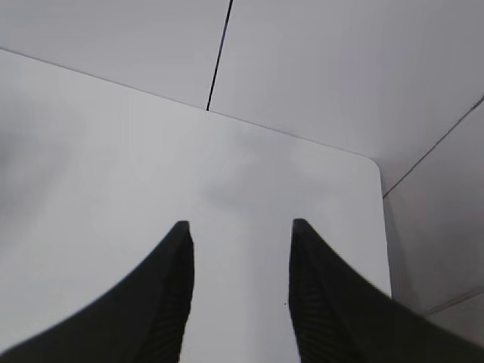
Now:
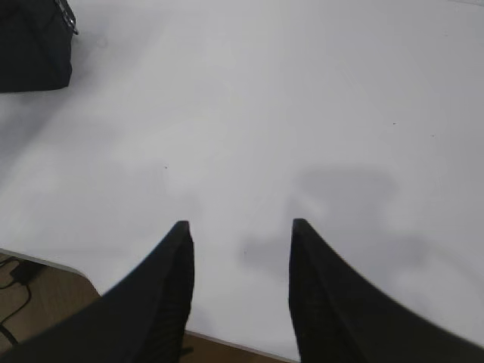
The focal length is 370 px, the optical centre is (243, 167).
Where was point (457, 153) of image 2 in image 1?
hidden
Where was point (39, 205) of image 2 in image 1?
out of view
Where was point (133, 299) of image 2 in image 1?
on the gripper
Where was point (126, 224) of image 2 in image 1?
out of view
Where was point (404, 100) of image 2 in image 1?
hidden
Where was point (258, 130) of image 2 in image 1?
hidden
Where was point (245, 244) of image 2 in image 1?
out of view
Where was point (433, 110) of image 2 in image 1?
hidden
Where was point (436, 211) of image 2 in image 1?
out of view
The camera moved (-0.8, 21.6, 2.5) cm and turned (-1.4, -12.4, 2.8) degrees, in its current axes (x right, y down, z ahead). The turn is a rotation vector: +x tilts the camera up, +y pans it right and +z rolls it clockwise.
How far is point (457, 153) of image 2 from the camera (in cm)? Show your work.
Match in image 1: hidden, so can't triangulate
Estimated depth: about 39.6 cm
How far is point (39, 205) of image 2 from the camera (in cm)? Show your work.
Match in image 1: out of view, so can't triangulate
Estimated depth: about 35.2 cm
